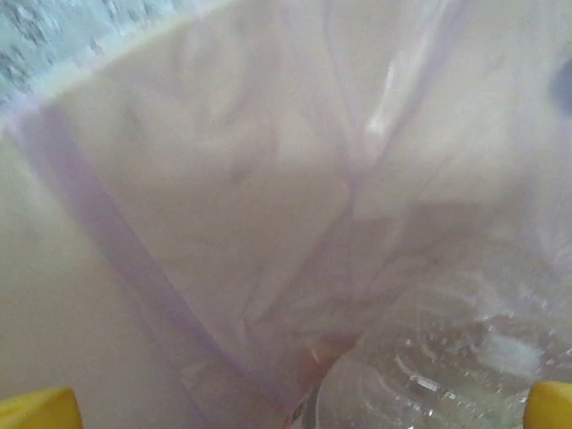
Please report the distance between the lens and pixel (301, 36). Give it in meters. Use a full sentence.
Measured from the camera, pixel (301, 36) is 0.104 meters away.
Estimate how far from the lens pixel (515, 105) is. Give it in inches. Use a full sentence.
Along the camera's viewing axis, pixel (515, 105) is 5.1 inches out.
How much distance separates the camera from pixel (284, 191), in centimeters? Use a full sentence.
In camera coordinates, pixel (284, 191) has a depth of 13.6 centimeters.
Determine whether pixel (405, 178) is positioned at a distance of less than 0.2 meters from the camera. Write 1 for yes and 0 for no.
1
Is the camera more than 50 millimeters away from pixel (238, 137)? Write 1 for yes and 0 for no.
1
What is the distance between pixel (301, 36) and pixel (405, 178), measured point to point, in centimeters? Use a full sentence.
In the real scene, pixel (301, 36) and pixel (405, 178) are separated by 6.5 centimeters, point to point.
